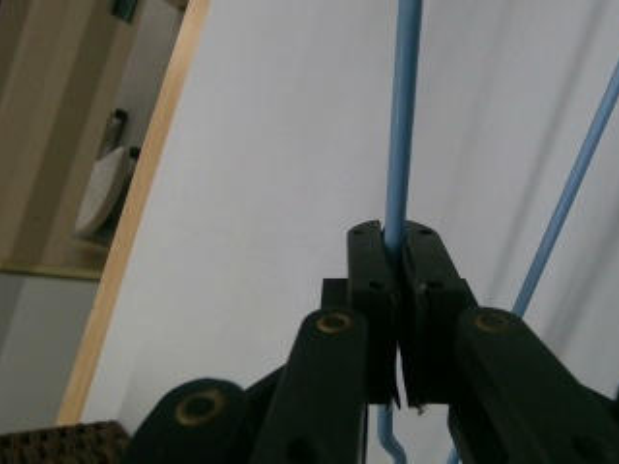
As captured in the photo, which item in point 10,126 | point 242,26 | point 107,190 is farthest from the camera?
point 107,190

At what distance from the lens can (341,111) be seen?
0.262 meters

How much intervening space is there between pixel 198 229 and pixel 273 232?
0.090 m

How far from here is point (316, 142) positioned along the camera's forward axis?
0.893 ft

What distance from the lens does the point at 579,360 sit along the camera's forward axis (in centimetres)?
15.1

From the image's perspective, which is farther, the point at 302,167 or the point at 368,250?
the point at 302,167

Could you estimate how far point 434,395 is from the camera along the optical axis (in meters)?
0.080

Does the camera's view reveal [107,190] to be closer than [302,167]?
No

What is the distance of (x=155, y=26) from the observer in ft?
6.380

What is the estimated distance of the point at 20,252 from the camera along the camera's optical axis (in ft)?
4.056

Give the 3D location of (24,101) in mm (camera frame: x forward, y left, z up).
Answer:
(1180, 753, 347)

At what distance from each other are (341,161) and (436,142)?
6.2 cm

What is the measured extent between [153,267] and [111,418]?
137 mm

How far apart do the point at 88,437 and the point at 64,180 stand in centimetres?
113.1

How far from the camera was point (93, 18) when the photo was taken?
1.258 meters

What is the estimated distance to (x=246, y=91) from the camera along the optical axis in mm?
337

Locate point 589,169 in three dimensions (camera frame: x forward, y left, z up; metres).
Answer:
(0.160, -0.114, 0.026)

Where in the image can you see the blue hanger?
[401,145]
